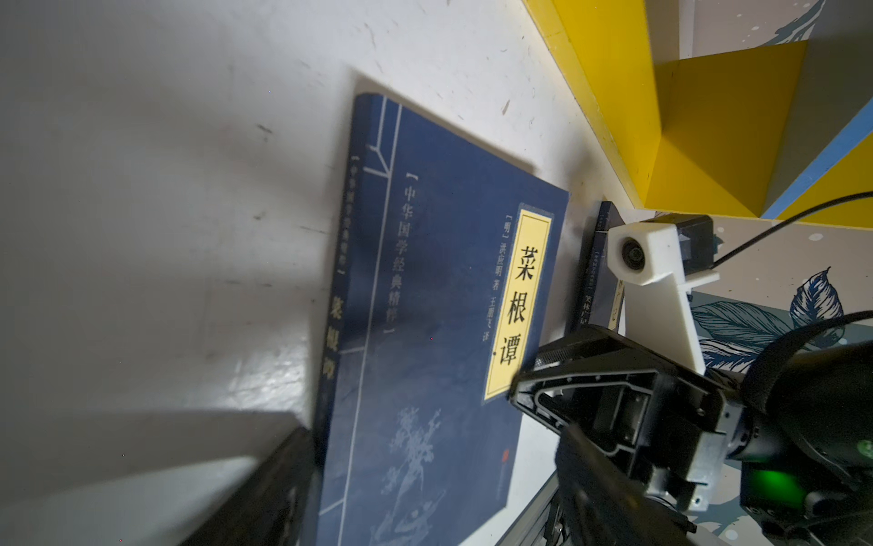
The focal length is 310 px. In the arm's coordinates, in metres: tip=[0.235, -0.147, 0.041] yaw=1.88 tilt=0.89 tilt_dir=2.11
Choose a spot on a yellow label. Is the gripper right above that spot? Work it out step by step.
Yellow label: at (518, 307)
Where the gripper would land: (384, 410)
Gap right in the image ≈ 0.086 m
Gap up in the image ≈ 0.009 m
Image right, in the arm's axes = (cos(yaw), sin(yaw)) = (cos(1.88), sin(1.88)) = (-0.304, 0.953)
Image up, in the arm's axes = (-sin(yaw), cos(yaw)) = (-0.953, -0.304)
Move = gap right × image right + gap up × image up = 0.086 × (-0.304, 0.953) + 0.009 × (-0.953, -0.304) = (-0.035, 0.079) m
Target = tip + move = (0.235, -0.147) + (-0.035, 0.079) = (0.200, -0.068) m
Length of the move = √((-0.035)² + 0.079²) = 0.086 m
Lined up (within 0.02 m)? 0.086 ≥ 0.02, so no
